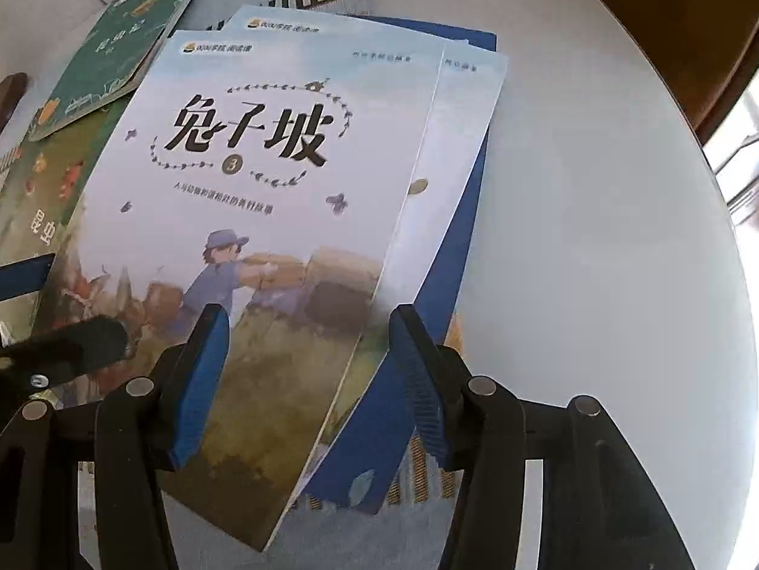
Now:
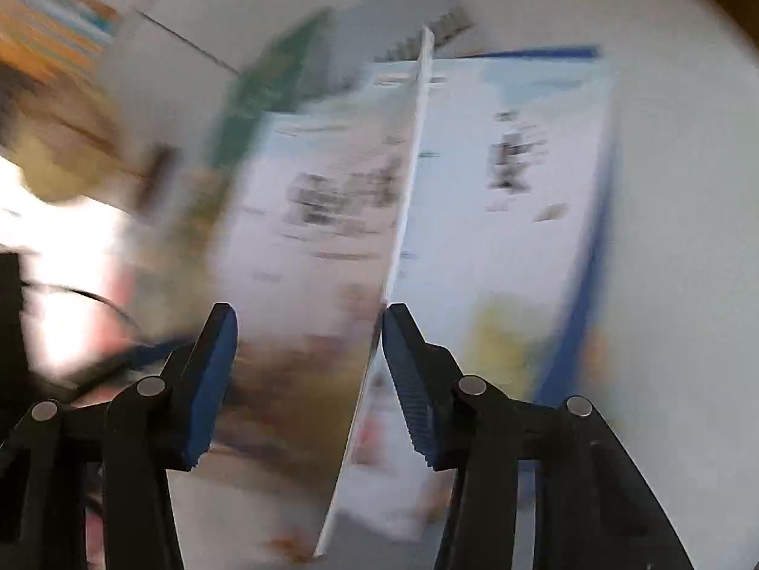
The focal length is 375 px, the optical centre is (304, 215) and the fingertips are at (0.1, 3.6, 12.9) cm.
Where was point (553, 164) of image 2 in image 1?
[432, 141]
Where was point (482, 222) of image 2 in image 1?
[350, 187]
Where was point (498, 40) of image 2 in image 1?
[390, 10]
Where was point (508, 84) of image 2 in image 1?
[398, 53]
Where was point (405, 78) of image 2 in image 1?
[285, 24]
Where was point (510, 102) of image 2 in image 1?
[396, 70]
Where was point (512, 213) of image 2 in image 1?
[383, 182]
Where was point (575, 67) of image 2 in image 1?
[471, 50]
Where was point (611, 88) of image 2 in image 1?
[503, 79]
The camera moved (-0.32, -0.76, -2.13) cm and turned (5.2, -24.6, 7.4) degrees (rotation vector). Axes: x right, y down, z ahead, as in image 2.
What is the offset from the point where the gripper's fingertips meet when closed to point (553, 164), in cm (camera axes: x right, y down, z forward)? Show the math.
In image 1: (432, 141)
Lens distortion: too large to triangulate
Depth by eye: about 13.7 cm
Right of the camera: about 11.0 cm
Down from the camera: about -2.2 cm
From the fingertips = (right, down, depth) - fingertips = (11.0, -2.2, 13.7) - (0.1, 3.6, 12.9) = (10.9, -5.8, 0.8) cm
Between the fingers? no
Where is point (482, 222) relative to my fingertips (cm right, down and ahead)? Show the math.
In image 1: (350, 187)
Lens distortion: too large to triangulate
Depth by eye: about 15.3 cm
Right of the camera: about 7.9 cm
Down from the camera: about 0.3 cm
From the fingertips = (right, down, depth) - fingertips = (7.9, 0.3, 15.3) - (0.1, 3.6, 12.9) = (7.8, -3.3, 2.4) cm
Between the fingers? no
